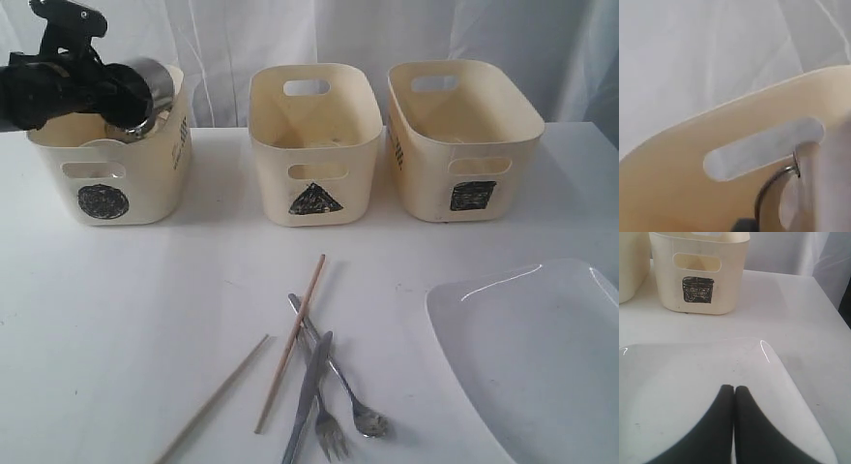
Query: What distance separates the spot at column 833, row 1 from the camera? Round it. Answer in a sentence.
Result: The spot at column 833, row 1 sits 14 in from the camera.
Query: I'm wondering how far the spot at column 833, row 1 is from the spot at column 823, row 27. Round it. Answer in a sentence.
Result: The estimated distance from the spot at column 833, row 1 to the spot at column 823, row 27 is 1 in.
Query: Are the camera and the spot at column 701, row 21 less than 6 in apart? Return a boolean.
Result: false
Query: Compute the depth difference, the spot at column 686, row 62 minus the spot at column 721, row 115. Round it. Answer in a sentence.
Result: How much farther the spot at column 686, row 62 is than the spot at column 721, row 115 from the camera: 4 in.
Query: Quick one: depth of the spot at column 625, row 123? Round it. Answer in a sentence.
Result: The distance between the lens and the spot at column 625, row 123 is 16 in.
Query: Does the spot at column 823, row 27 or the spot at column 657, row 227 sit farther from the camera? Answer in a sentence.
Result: In terms of distance to the camera, between the spot at column 823, row 27 and the spot at column 657, row 227 the larger belongs to the spot at column 823, row 27.
